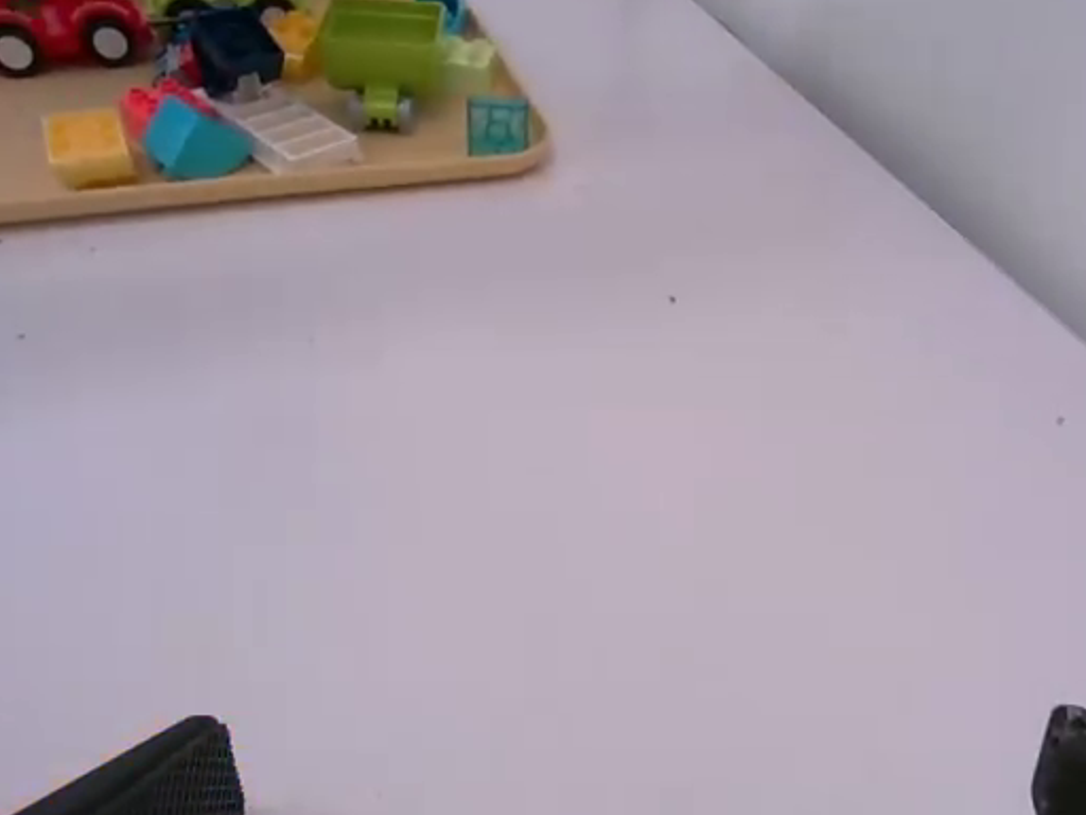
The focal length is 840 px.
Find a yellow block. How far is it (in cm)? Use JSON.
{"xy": [85, 141], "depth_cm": 38.4}
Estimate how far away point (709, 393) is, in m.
0.34
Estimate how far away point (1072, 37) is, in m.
0.40
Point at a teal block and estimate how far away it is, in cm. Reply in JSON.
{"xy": [189, 145], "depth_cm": 39.7}
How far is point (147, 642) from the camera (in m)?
0.24
